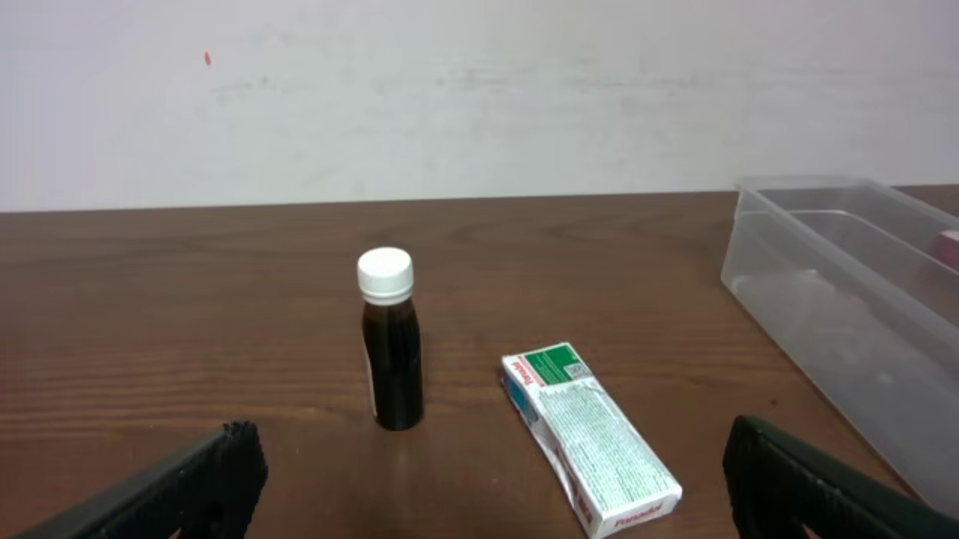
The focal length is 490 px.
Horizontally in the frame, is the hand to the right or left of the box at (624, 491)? Left.
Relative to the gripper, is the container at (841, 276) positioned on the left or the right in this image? Right.
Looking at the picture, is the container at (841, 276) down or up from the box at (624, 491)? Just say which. Up.
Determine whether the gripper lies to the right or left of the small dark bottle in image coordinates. Right.
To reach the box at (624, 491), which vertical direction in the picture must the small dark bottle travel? Down.
